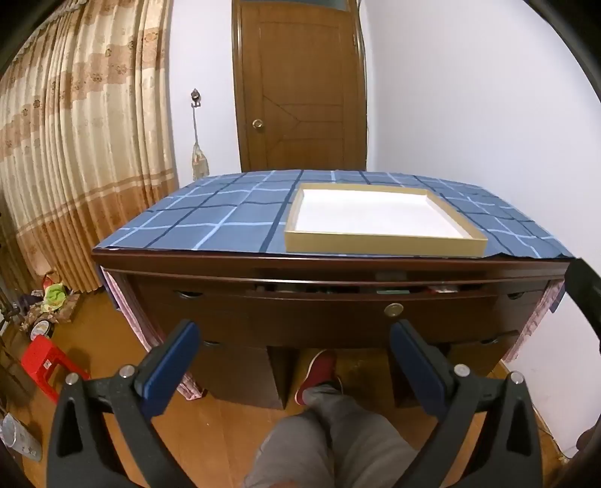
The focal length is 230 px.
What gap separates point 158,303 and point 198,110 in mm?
1293

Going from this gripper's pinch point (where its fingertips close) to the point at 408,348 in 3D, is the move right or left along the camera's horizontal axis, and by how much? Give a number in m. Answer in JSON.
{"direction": "right", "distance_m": 0.051}

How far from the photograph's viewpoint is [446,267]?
0.28 m

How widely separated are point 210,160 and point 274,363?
130.8 centimetres

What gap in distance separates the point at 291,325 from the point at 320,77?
1.52 m

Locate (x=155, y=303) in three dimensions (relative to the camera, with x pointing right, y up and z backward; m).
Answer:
(-0.324, -0.108, -0.459)

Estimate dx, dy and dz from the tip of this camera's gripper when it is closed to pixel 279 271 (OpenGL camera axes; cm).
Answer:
(-2.1, 1.4, -19.2)

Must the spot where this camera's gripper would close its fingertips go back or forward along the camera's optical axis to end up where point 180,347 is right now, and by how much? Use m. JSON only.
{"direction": "back", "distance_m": 0.045}

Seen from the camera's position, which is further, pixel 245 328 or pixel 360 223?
pixel 245 328

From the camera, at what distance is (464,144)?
2.368 feet

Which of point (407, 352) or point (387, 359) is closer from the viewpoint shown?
point (407, 352)

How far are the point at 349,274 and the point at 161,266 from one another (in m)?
0.31

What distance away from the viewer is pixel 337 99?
124.3cm

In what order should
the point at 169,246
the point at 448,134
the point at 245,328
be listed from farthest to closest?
the point at 448,134 → the point at 245,328 → the point at 169,246

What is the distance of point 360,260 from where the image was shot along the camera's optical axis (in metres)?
0.29

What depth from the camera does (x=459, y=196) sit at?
19.97 inches

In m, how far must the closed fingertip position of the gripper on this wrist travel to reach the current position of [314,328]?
0.23

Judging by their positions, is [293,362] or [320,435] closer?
[320,435]

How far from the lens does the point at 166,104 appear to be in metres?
1.03

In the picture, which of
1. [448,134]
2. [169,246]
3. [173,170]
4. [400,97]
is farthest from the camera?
[173,170]

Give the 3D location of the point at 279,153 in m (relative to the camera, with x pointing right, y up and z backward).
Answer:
(-0.098, 0.700, -1.445)

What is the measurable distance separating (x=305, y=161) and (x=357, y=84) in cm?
68.2

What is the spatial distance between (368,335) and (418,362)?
0.950ft

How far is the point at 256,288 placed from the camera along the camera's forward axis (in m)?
0.36

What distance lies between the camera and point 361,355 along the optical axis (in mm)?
970

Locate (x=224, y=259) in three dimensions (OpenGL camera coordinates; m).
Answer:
(-0.099, -0.004, -0.317)

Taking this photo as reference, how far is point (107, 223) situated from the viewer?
1.20 metres
